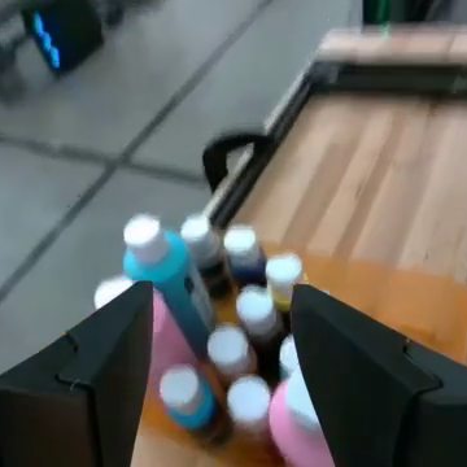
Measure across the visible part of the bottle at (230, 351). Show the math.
Actual size ≈ 2.9 cm
Edges: (209, 359), (249, 345)
Apparent size = √((249 - 209)² + (359 - 345)²) = 42 px
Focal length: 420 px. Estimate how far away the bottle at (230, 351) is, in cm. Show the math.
Depth = focal length · actual size / apparent size = 420 · 2.9 / 42 = 29.0 cm
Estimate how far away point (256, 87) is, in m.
2.209
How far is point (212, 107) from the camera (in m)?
2.226
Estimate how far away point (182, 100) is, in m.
2.358
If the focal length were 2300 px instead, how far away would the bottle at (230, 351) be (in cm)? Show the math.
Depth = focal length · actual size / apparent size = 2300 · 2.9 / 42 = 158.8 cm
